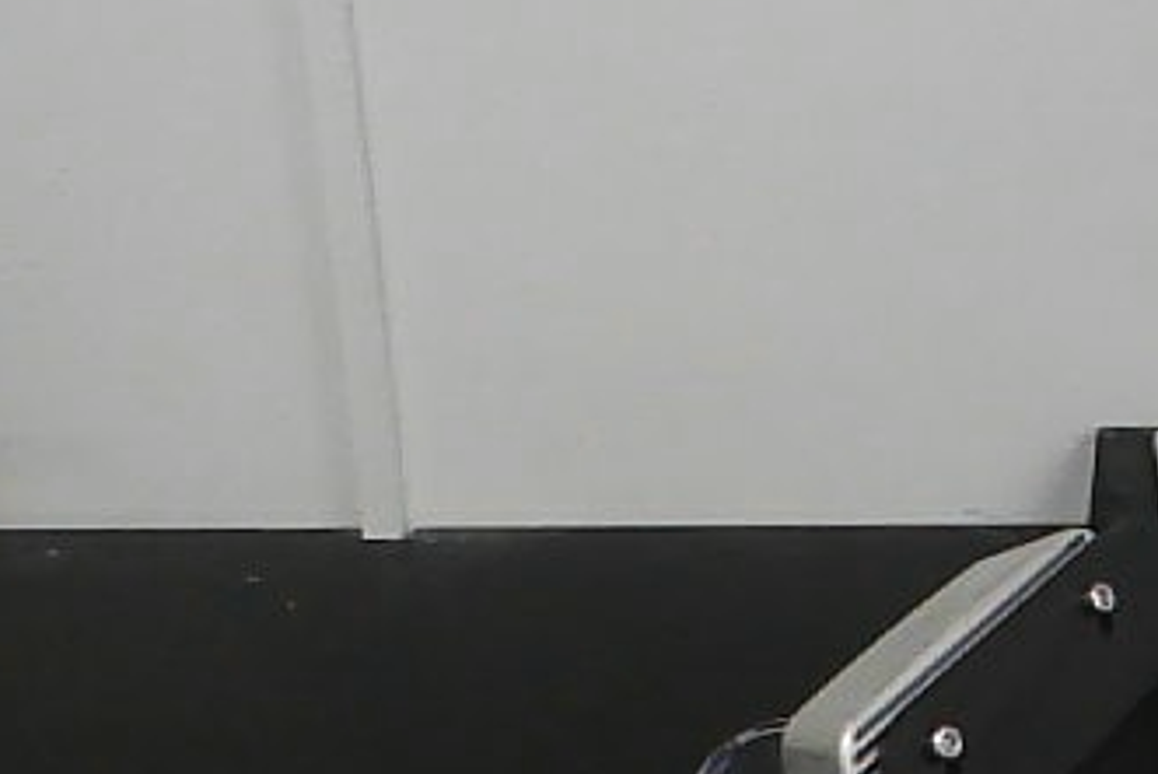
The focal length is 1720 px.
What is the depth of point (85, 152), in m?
0.974
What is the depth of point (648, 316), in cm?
101.1
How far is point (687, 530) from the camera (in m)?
1.069
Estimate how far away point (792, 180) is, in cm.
97.9
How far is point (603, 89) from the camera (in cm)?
95.4
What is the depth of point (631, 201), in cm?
98.3
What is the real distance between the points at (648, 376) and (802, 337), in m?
0.095
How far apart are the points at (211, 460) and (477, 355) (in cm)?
18.3
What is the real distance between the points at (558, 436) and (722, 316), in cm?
12.7
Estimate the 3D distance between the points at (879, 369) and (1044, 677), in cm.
73.7
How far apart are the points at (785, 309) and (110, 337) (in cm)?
40.1
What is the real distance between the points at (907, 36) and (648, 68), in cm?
14.3
